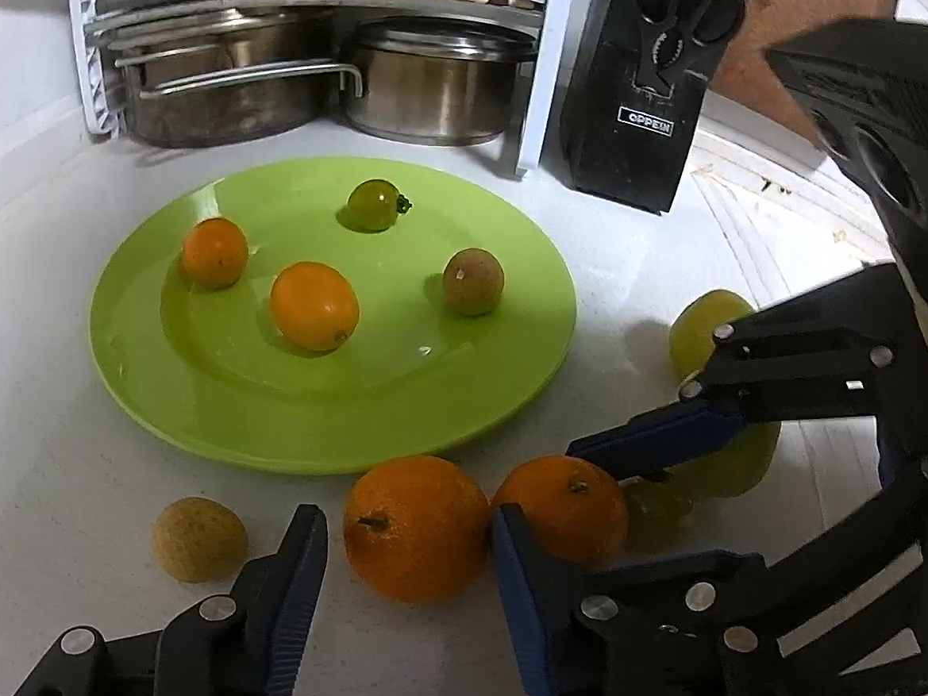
Would the knife block at (624,138) sit on the left once the photo is rotated through 180 degrees? -> Yes
Subtracting the camera distance of the knife block at (624,138) from that of the small brown fruit at (475,274), is the result positive or negative? -> Negative
If objects in the photo were listed from top to bottom, which of the small brown fruit at (475,274) or the large orange at (417,518) would come later? -> The large orange
Would pushing the knife block at (624,138) to the left, as seen from the camera, move it toward the small brown fruit at (475,274)? -> Yes
